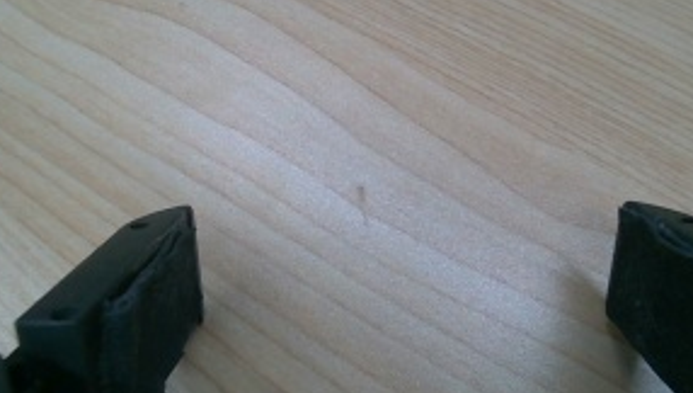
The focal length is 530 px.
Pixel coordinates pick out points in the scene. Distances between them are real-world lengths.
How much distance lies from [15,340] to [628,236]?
110mm

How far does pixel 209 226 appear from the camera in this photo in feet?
0.365

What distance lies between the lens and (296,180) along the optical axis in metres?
0.116

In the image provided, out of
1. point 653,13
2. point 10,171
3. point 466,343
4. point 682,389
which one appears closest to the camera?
point 682,389

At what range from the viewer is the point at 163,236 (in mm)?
76

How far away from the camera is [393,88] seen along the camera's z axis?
12.9 cm

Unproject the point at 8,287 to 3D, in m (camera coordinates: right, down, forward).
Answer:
(-0.067, 0.018, 0.105)

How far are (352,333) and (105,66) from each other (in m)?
0.091

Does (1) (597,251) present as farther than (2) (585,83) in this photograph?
No

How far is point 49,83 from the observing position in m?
0.131

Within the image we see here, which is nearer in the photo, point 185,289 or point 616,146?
point 185,289

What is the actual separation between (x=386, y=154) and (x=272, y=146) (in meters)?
0.026

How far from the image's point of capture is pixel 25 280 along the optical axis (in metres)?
0.106

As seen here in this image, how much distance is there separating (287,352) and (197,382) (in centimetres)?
1.7

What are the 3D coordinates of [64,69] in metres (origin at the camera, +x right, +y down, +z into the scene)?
(-0.071, -0.032, 0.133)

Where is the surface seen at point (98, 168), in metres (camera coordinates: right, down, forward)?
(-0.055, -0.006, 0.119)

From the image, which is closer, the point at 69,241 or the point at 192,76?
the point at 69,241

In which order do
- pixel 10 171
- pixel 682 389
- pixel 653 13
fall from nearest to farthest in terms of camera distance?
pixel 682 389 → pixel 10 171 → pixel 653 13

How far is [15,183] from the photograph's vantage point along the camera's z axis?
117 mm

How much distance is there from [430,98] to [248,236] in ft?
0.178

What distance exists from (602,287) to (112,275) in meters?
0.088

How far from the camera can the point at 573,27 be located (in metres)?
0.138

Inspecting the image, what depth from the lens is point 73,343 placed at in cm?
5.7
